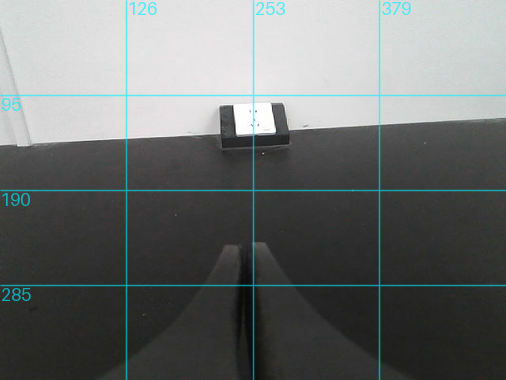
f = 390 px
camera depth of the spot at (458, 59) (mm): 878
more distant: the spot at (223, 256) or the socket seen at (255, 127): socket seen at (255, 127)
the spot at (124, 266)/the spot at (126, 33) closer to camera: spot at (124, 266)
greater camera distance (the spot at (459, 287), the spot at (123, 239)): spot at (123, 239)
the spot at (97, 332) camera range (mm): 393
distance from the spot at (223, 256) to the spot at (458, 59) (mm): 950
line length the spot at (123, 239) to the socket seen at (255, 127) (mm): 394
